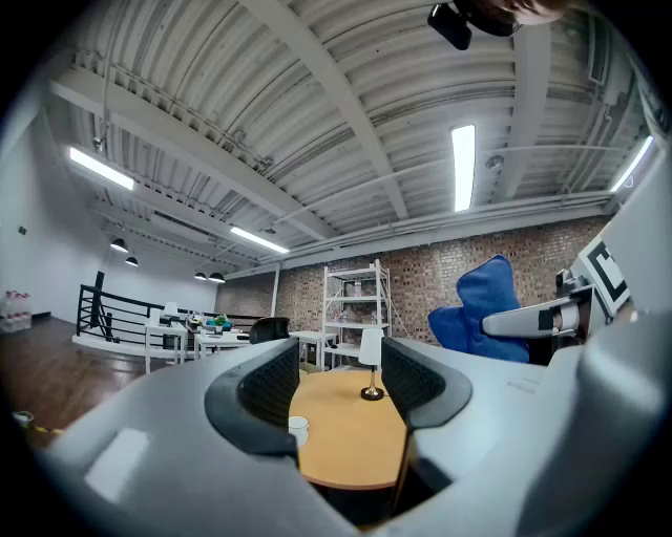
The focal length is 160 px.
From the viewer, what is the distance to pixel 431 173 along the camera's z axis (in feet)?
5.704

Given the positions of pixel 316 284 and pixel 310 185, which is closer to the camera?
pixel 310 185

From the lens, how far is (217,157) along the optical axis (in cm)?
136.1

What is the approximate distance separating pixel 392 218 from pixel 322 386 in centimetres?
281.0

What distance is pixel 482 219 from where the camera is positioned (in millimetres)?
1905

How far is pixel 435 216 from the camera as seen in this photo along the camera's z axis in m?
2.069

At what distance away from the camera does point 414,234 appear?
8.687ft

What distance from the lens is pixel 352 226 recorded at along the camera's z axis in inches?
126.99

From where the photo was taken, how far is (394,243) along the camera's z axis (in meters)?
2.816

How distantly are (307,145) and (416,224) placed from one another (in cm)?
192.9

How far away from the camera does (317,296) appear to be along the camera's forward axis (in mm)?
3499

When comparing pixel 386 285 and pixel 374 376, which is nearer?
pixel 374 376

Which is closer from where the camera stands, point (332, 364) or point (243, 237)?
point (332, 364)

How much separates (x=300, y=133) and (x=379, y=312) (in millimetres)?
2337

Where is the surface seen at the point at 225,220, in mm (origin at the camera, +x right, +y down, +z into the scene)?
(-2516, -968, 3034)

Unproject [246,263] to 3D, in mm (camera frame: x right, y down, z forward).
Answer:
(-3163, -9, 5010)

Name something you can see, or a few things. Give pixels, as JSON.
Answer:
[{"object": "mug", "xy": [298, 427]}]

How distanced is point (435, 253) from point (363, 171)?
174.7 cm
